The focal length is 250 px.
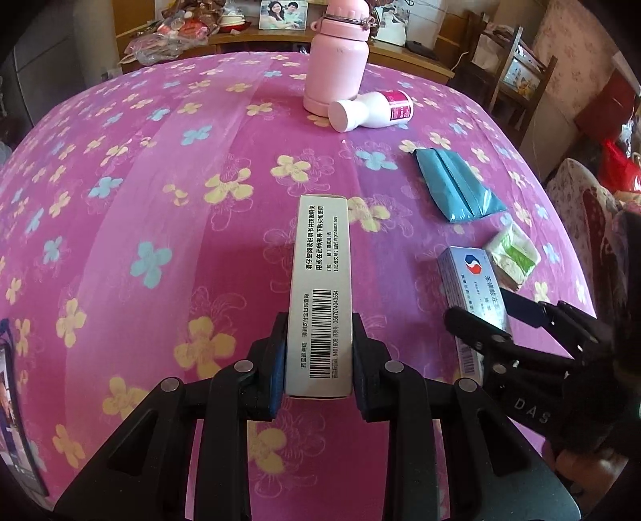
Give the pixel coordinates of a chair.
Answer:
(540, 89)

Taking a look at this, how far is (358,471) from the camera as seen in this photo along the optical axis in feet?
0.351

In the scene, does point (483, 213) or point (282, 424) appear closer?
point (282, 424)

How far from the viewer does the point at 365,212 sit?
20.2 cm

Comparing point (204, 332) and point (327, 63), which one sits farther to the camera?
point (327, 63)

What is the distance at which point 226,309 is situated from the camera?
5.82 inches

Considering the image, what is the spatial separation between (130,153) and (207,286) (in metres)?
0.217

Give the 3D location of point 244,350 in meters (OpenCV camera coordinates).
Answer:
(-0.043, 0.053, 0.137)

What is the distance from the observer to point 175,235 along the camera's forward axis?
6.61 inches

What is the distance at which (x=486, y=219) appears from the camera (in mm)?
228

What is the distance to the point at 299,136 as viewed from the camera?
0.806 ft

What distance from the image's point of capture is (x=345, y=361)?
0.303 feet

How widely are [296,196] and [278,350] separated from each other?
0.469 ft

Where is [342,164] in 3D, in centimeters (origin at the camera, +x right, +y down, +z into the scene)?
(2.5, -9.6, 22.9)

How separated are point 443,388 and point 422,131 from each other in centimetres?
34.8

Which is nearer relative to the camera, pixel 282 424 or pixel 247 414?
pixel 247 414

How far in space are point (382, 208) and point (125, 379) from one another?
0.241 meters

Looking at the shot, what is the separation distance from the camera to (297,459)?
4.28 inches

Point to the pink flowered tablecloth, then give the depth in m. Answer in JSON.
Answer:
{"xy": [160, 192], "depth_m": 0.187}

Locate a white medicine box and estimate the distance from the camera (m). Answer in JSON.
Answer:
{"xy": [323, 289], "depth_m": 0.107}
